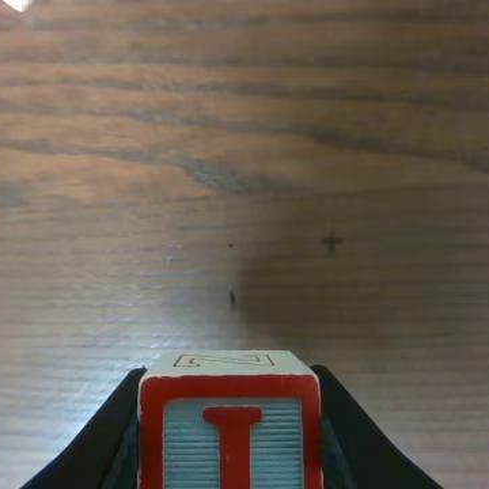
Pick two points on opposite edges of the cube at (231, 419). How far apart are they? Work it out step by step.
Actual size: about 3.0 cm
Opposite edges: (139, 419), (319, 419)
Size in pixels = 319 - 139 = 180 px
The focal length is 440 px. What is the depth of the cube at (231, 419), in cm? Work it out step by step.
Depth = focal length * actual size / size in pixels = 440 * 3.0 / 180 = 7.3 cm
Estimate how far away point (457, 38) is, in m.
0.147
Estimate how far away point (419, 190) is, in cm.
14.3
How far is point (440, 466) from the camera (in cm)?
13.4
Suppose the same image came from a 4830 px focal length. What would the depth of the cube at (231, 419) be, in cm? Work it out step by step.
Depth = focal length * actual size / size in pixels = 4830 * 3.0 / 180 = 80.5 cm
